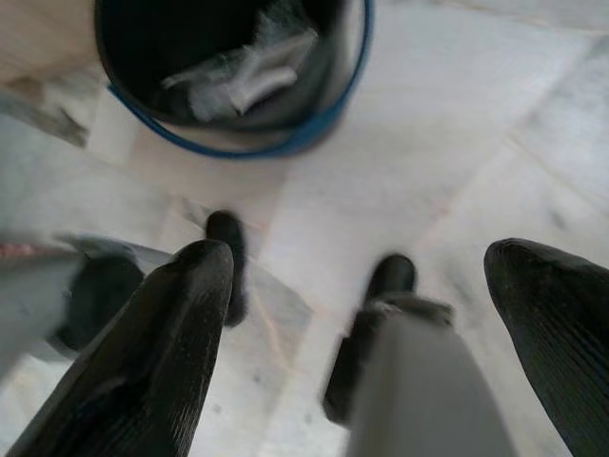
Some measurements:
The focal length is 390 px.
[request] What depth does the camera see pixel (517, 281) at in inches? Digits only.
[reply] 3.3
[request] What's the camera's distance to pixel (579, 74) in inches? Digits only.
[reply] 22.2
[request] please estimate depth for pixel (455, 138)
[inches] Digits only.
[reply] 23.5
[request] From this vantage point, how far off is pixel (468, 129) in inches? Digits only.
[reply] 23.4
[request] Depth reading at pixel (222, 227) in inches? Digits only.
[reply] 25.4
